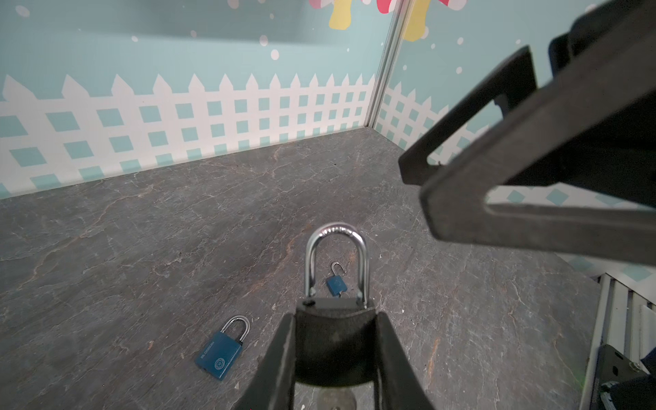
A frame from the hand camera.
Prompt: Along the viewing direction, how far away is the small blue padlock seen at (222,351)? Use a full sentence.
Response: Looking through the camera, the small blue padlock seen at (222,351) is about 26 cm away.

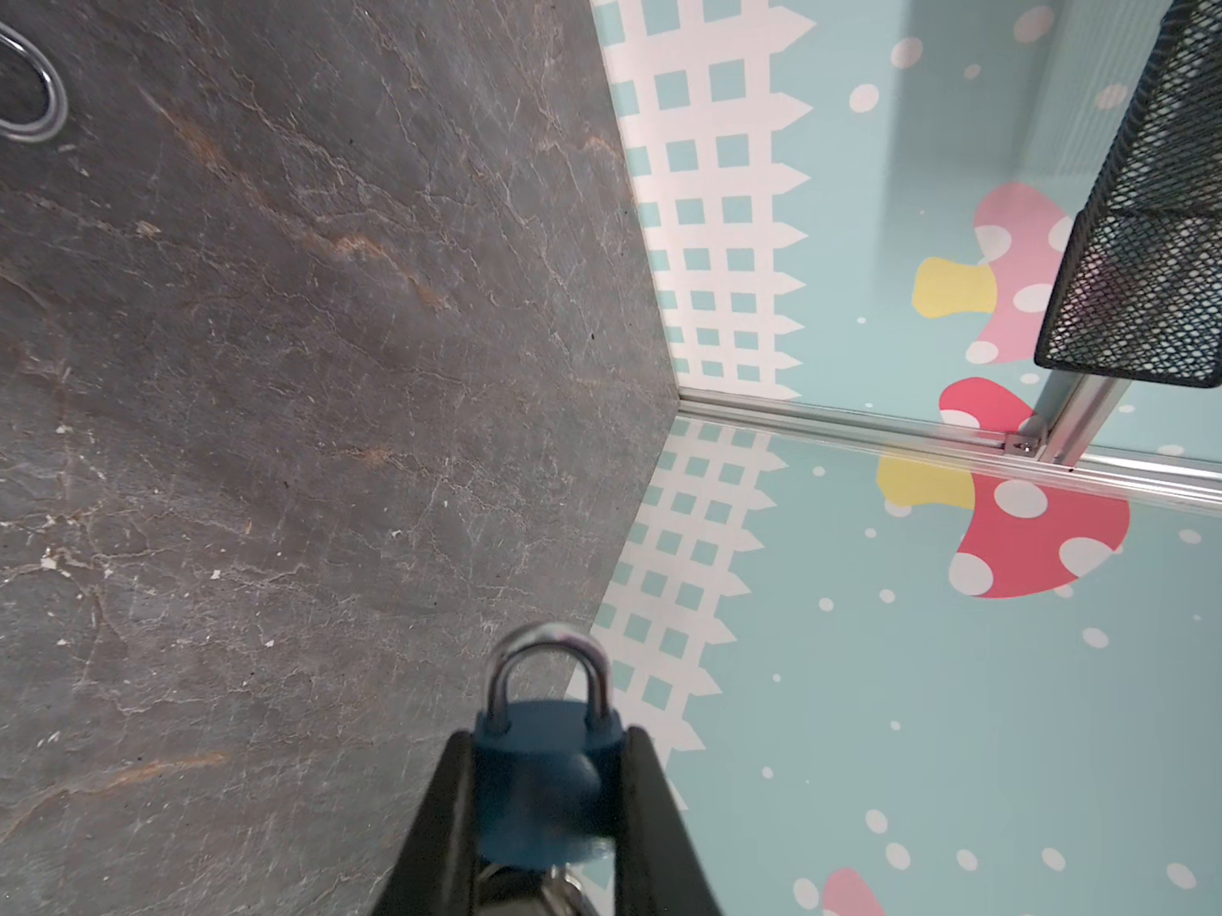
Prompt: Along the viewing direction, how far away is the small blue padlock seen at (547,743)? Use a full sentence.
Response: Looking through the camera, the small blue padlock seen at (547,743) is about 9 cm away.

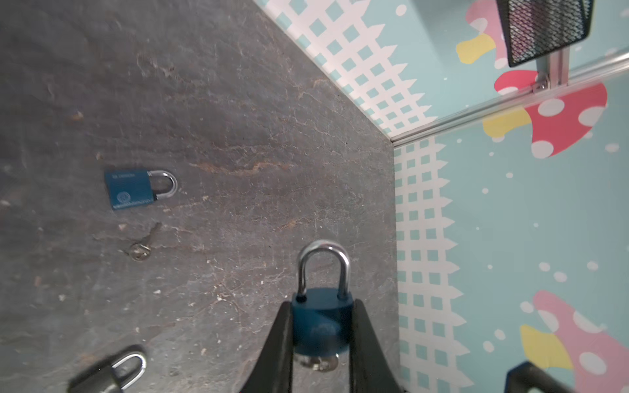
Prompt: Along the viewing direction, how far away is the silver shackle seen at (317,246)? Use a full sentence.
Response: Looking through the camera, the silver shackle seen at (317,246) is about 10 cm away.

